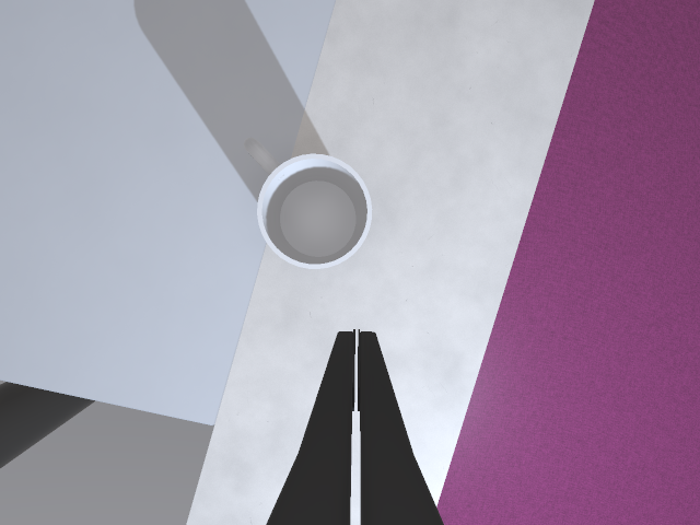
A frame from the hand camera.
[INFO] estimated depth of the surface at (137, 399): 14.2 in.
[INFO] the mug at (311, 208) depth (from camera): 14.0 in.
[INFO] depth of the surface at (148, 116): 13.7 in.
[INFO] measured depth of the surface at (74, 291): 13.9 in.
